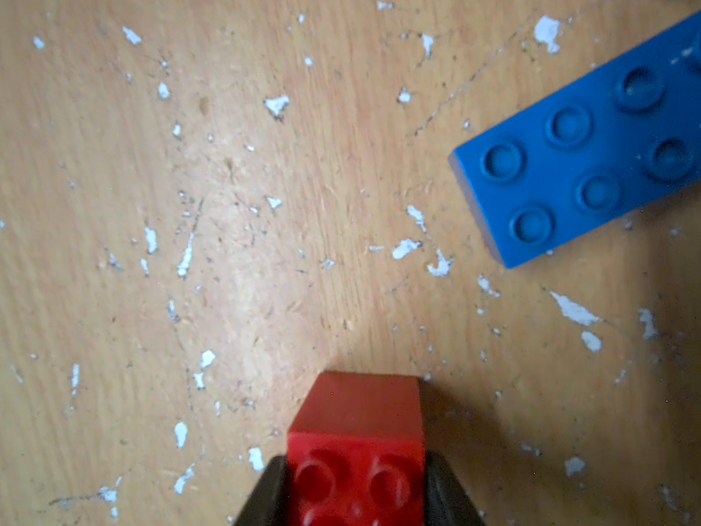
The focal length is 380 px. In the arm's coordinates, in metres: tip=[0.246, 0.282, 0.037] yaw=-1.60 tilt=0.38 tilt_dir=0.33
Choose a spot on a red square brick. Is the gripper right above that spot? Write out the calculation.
Red square brick: pixel (358, 509)
Where the gripper would land: (348, 475)
Gap right in the image ≈ 0.003 m
Gap up in the image ≈ -0.001 m
Image right, in the arm's axes = (cos(yaw), sin(yaw)) = (cos(-1.60), sin(-1.60)) = (-0.029, -1.000)
Image up, in the arm's axes = (-sin(yaw), cos(yaw)) = (1.000, -0.029)
Move = gap right * image right + gap up * image up = 0.003 * (-0.029, -1.000) + (-0.001) * (1.000, -0.029) = (-0.001, -0.003) m
Goal = tip + move = (0.246, 0.282) + (-0.001, -0.003) = (0.245, 0.279) m
Length of the move = sqrt((-0.001)^2 + (-0.003)^2) = 0.003 m
Lined up (within 0.02 m)? 0.003 < 0.02, so yes
